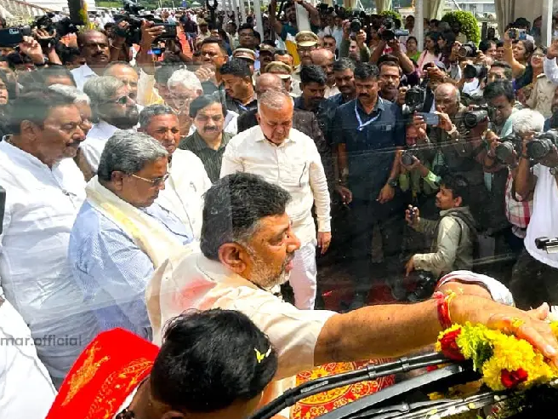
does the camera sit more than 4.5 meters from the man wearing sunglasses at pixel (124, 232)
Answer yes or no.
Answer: no
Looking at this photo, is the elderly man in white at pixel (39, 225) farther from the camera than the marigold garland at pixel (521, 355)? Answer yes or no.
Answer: yes
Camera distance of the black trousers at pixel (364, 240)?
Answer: ~3.47 meters
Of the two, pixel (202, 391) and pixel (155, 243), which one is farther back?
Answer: pixel (155, 243)
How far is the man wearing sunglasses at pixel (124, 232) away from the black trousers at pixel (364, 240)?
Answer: ~1.88 meters
